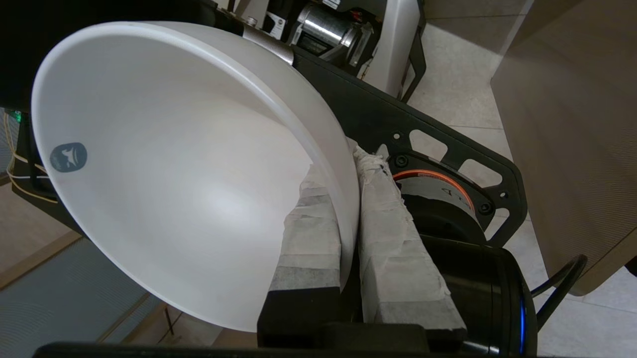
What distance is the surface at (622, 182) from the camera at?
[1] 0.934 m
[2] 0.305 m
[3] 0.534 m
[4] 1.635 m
2
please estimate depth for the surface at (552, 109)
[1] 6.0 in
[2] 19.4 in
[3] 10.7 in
2
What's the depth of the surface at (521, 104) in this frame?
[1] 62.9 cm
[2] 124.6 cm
1
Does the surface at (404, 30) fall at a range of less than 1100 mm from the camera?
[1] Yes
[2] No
1
